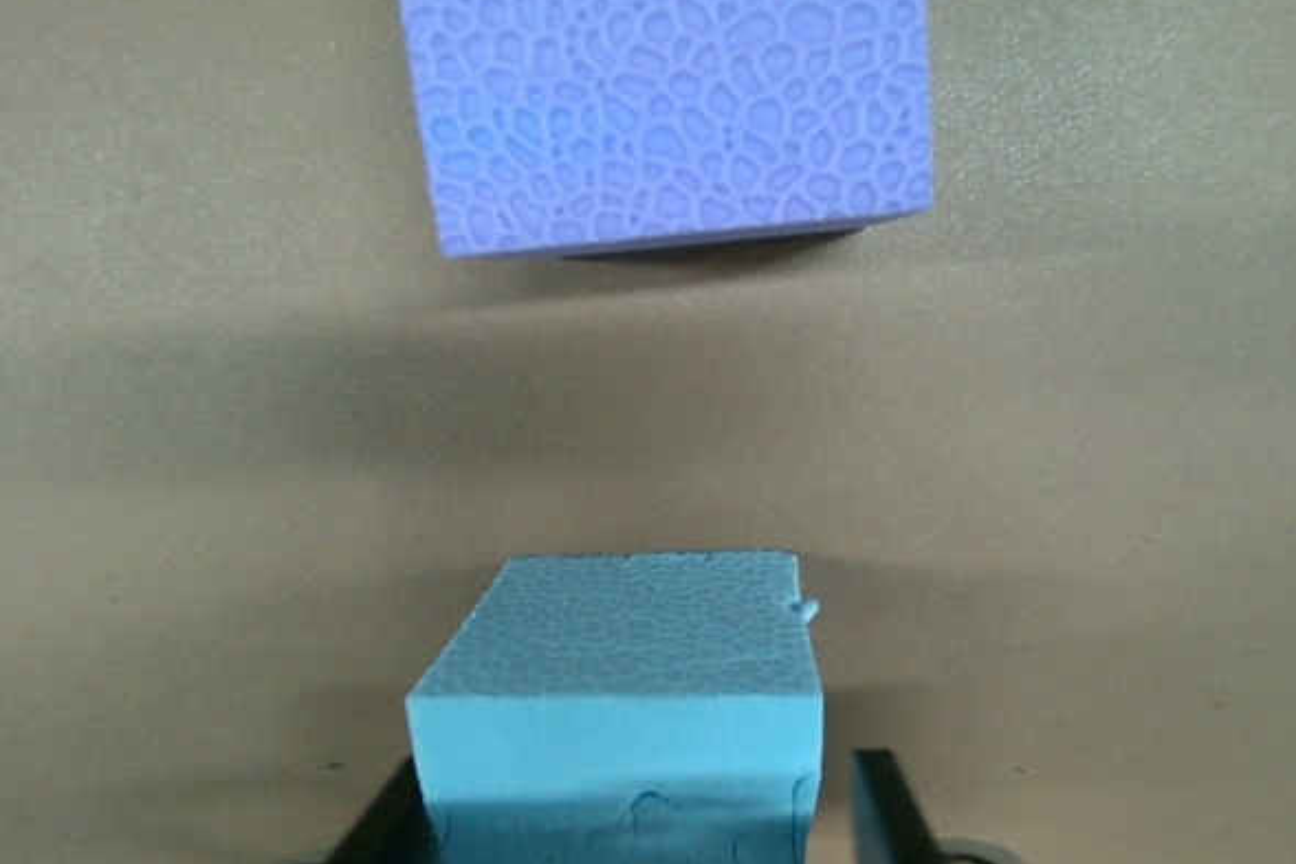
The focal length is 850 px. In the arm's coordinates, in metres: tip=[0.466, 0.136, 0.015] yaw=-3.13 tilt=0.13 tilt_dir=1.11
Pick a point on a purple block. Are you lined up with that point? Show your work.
Purple block: pixel (663, 95)
Spot straight below the gripper: (653, 794)
Error right in the picture: about 0.009 m
Error up in the picture: about 0.116 m
Picture right, in the arm's axes = (cos(yaw), sin(yaw)) = (cos(-3.13), sin(-3.13)) = (-1.000, -0.012)
Picture up, in the arm's axes = (-sin(yaw), cos(yaw)) = (0.012, -1.000)
Move = error right * picture right + error up * picture up = 0.009 * (-1.000, -0.012) + 0.116 * (0.012, -1.000) = (-0.008, -0.116) m
Goal = tip + move = (0.466, 0.136) + (-0.008, -0.116) = (0.458, 0.020) m
Length of the move = sqrt((-0.008)^2 + (-0.116)^2) = 0.116 m
Lined up (within 0.02 m)? 0.116 >= 0.02, so no
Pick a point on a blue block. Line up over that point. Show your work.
Blue block: pixel (617, 790)
Spot straight below the gripper: (653, 794)
Error right in the picture: about 0.000 m
Error up in the picture: about 0.028 m
Picture right, in the arm's axes = (cos(yaw), sin(yaw)) = (cos(-3.13), sin(-3.13)) = (-1.000, -0.012)
Picture up, in the arm's axes = (-sin(yaw), cos(yaw)) = (0.012, -1.000)
Move = error right * picture right + error up * picture up = 0.000 * (-1.000, -0.012) + 0.028 * (0.012, -1.000) = (0.000, -0.028) m
Goal = tip + move = (0.466, 0.136) + (0.000, -0.028) = (0.466, 0.108) m
Length of the move = sqrt(0.000^2 + (-0.028)^2) = 0.028 m
Lined up before moving (within 0.02 m)? 0.028 >= 0.02, so no
